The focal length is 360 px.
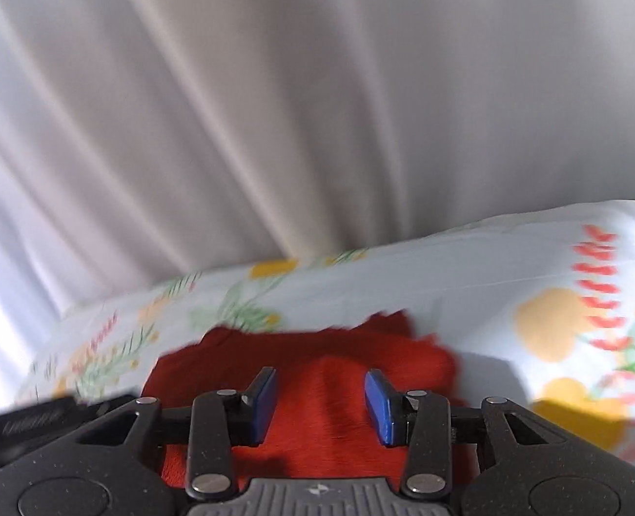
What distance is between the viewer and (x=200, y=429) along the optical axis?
0.230ft

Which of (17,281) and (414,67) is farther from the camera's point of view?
(17,281)

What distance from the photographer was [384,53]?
0.254 m

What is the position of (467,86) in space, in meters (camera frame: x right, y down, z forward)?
(0.120, -0.143, 0.258)

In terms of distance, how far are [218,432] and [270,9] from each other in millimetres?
296

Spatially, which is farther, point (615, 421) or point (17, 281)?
point (17, 281)

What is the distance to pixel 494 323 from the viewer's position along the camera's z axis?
21.7 cm

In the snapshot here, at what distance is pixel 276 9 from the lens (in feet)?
0.796

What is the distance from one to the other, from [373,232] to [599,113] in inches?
10.32

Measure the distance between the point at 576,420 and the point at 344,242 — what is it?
0.953 ft

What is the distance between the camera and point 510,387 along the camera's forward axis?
0.588ft

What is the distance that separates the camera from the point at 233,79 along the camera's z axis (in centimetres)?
27.1

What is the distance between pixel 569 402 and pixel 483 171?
22.2 cm

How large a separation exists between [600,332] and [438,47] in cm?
23.4

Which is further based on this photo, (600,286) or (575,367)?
(600,286)

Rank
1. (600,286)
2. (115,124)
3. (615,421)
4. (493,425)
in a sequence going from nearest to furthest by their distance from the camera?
1. (493,425)
2. (615,421)
3. (600,286)
4. (115,124)

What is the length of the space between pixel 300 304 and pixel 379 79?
0.663ft

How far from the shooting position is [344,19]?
23.9 centimetres

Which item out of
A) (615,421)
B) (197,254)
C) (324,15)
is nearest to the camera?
(615,421)

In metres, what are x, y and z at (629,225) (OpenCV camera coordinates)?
(0.242, -0.033, 0.207)

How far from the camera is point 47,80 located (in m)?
0.279

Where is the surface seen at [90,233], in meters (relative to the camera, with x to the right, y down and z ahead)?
(-0.325, -0.043, 0.451)

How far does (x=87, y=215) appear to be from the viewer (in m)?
0.428
